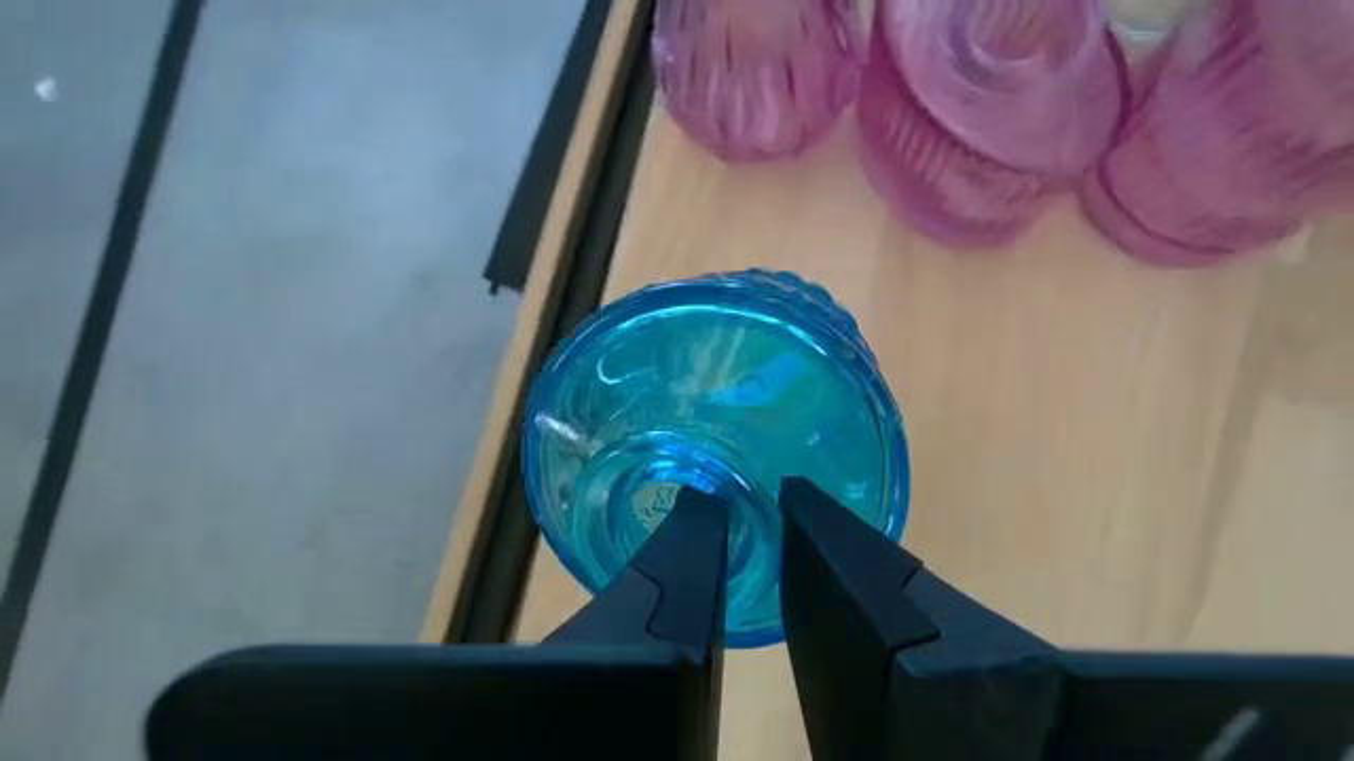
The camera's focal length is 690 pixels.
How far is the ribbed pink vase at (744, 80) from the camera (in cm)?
18.8
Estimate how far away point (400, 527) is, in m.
1.18
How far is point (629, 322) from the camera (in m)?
0.12
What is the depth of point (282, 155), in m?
1.24
